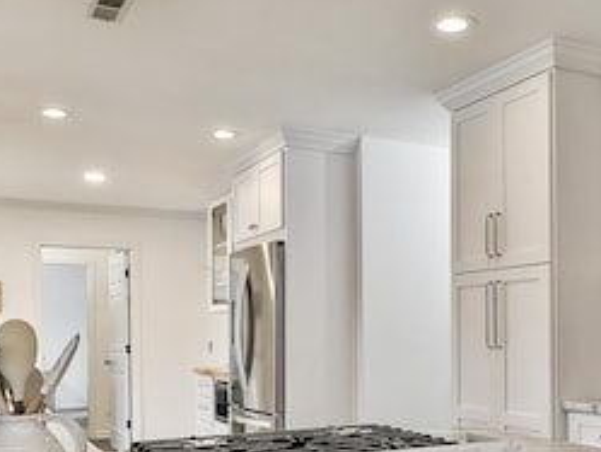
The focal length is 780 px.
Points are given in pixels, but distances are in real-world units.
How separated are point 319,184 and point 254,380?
1.21m

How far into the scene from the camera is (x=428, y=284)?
4426mm

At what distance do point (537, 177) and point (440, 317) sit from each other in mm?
1476

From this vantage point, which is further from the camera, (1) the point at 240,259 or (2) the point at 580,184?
(1) the point at 240,259

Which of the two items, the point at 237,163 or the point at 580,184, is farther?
the point at 237,163

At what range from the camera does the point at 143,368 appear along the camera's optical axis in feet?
22.8

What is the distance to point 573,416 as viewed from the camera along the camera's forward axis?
295 cm

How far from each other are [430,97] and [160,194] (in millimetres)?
3185

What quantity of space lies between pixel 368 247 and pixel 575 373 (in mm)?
1562

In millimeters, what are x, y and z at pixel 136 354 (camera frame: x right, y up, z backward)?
(-1442, -1156, -6970)

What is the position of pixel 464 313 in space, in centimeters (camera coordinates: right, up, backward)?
(77, -41, -357)

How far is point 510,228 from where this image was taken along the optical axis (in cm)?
331

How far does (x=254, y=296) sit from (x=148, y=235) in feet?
9.15

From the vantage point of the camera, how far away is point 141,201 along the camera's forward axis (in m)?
6.80

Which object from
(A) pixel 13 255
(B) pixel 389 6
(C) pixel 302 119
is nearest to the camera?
(B) pixel 389 6

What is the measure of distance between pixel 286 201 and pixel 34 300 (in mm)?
3280

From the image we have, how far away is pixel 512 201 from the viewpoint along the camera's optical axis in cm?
330

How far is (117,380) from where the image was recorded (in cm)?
761

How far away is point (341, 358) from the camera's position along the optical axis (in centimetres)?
443

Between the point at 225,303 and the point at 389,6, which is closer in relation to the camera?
the point at 389,6

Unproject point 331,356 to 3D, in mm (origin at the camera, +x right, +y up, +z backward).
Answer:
(186, -754, -4401)

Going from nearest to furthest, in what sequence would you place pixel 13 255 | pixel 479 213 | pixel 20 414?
pixel 20 414 < pixel 479 213 < pixel 13 255

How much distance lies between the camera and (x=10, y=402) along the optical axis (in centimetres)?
139
